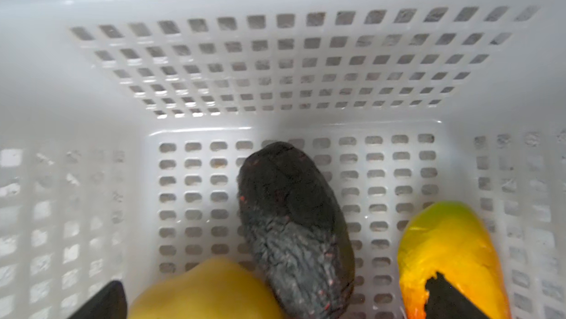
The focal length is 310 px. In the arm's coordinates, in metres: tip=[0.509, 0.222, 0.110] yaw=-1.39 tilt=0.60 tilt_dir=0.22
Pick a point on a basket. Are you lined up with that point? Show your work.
Basket: pixel (497, 69)
Going straight down, the gripper lands at: (276, 256)
Offset right in the picture ≈ 0.098 m
Offset up in the picture ≈ 0.077 m
Picture right, in the arm's axes = (cos(yaw), sin(yaw)) = (cos(-1.39), sin(-1.39)) = (0.180, -0.984)
Picture up, in the arm's axes = (-sin(yaw), cos(yaw)) = (0.984, 0.180)
Move = offset right × picture right + offset up × picture up = 0.098 × (0.180, -0.984) + 0.077 × (0.984, 0.180) = (0.093, -0.083) m
New position = tip + move = (0.509, 0.222) + (0.093, -0.083) = (0.602, 0.139) m
Length of the move = √(0.093² + (-0.083)²) = 0.125 m
Lined up (within 0.02 m)? 0.125 ≥ 0.02, so no
